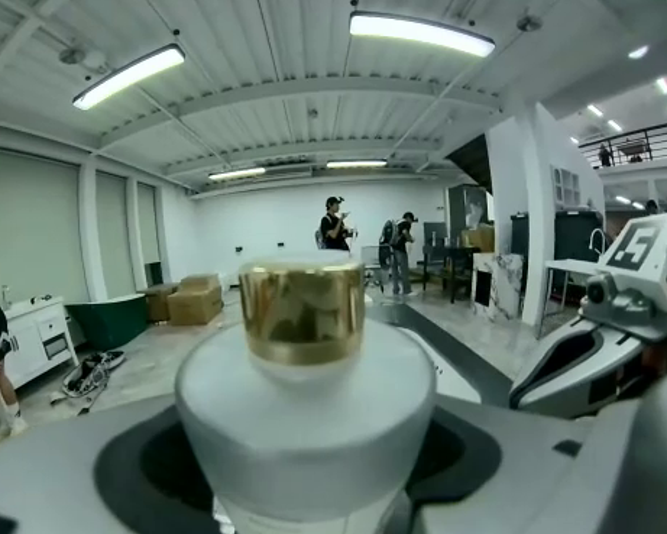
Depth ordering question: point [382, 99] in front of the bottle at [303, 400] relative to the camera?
no

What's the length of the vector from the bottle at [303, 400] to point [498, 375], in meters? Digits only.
0.50

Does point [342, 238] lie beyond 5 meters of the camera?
no

